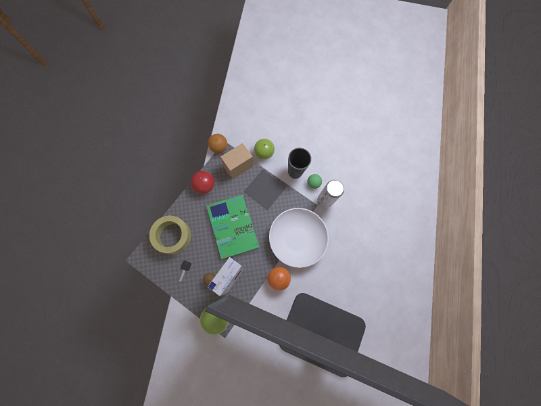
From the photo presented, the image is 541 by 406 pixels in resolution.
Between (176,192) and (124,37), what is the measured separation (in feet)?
3.296

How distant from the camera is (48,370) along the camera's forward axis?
1386mm

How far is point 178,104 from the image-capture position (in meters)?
1.725

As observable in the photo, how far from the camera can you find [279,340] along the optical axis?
0.432 m

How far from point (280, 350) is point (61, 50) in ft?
6.531

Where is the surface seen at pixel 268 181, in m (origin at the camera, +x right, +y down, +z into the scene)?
(-0.005, -0.069, 1.002)

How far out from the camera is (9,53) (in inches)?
69.38

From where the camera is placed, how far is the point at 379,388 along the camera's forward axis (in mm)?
422

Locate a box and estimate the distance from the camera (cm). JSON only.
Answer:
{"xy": [226, 277], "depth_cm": 75.8}

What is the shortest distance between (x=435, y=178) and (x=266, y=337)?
0.856m

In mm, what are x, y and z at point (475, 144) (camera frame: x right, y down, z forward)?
(571, -163, 867)

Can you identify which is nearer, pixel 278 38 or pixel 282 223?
pixel 282 223

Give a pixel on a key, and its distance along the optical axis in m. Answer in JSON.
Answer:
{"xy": [184, 268], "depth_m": 0.927}

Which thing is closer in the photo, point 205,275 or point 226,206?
point 205,275

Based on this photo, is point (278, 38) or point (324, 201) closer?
point (324, 201)

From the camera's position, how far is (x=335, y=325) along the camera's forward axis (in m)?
0.899

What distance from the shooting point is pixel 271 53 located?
1.124m

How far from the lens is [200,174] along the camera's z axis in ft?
3.070

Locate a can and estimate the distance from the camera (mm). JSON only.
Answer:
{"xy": [331, 193], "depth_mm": 864}

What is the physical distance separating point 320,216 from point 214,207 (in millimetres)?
332

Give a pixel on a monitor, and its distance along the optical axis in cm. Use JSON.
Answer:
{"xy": [335, 330], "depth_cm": 89.5}
